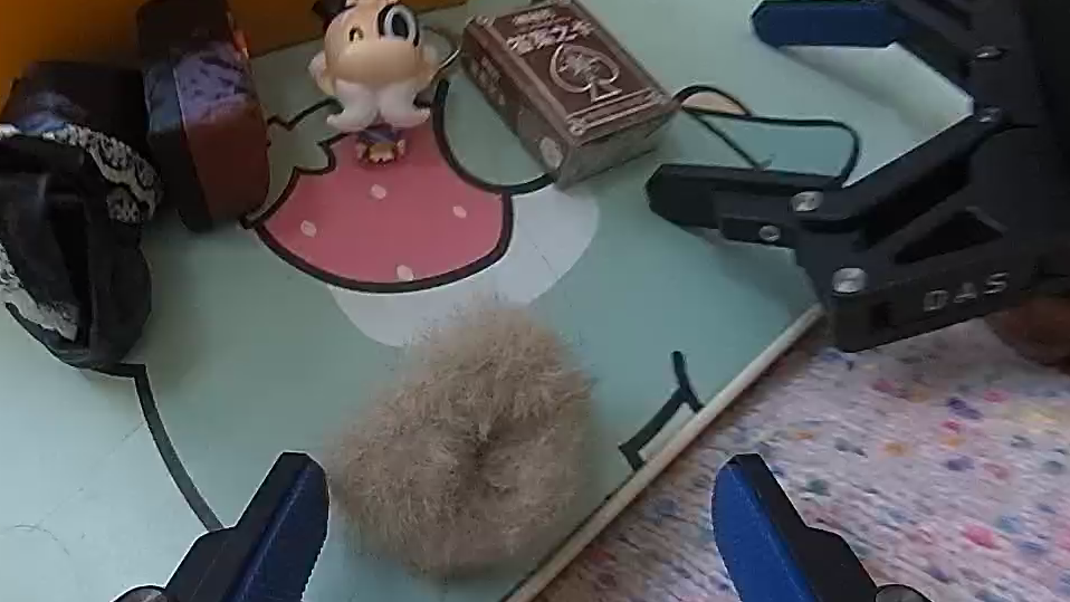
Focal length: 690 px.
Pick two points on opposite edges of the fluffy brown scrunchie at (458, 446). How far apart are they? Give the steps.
Real size: about 5.9 cm
Edge pixels: (389, 561), (566, 343)
Apparent size = sqrt((566 - 389)^2 + (561 - 343)^2) = 281 px
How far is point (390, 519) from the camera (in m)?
0.125
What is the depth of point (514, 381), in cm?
13.7
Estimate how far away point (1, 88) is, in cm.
14.7
